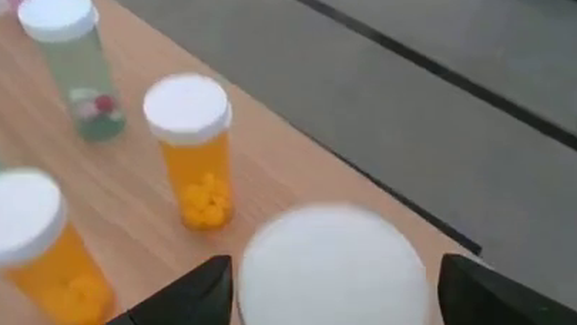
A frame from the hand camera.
**Tap the white cap seen at (9, 220) on its side farthest from the bottle seen at (185, 101). Does it scoot left or right as the camera sees it?
a. left
b. right**
b

**Suppose you stand behind the camera facing the same way. Which shoulder, right or left, is the white cap seen at (9, 220) closer to?
a. right
b. left**
b

**If the robot shifts sideways to the camera's left, does it go away from or toward the bottle seen at (185, 101)?
a. toward
b. away from**
a

